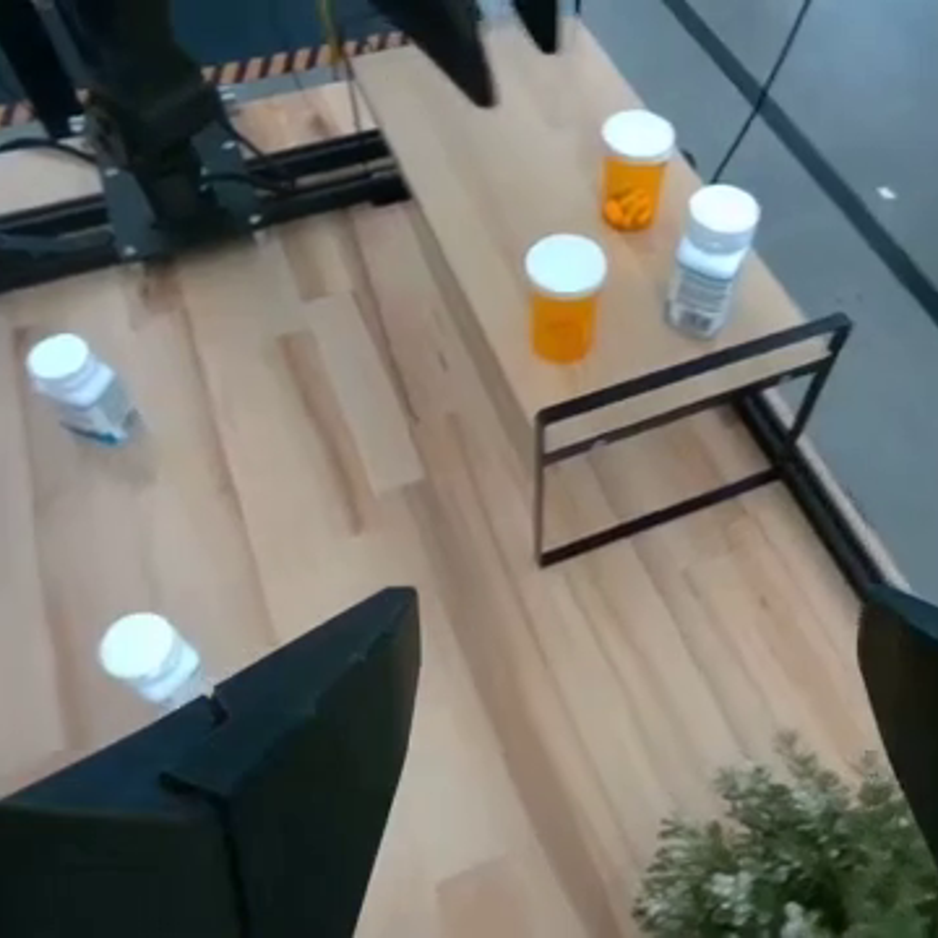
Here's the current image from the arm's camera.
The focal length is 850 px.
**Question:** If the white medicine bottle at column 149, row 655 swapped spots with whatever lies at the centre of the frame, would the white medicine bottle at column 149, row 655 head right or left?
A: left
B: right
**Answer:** B

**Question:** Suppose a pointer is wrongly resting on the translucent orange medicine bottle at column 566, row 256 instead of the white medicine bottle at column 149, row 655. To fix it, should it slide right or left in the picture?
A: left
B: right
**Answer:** A

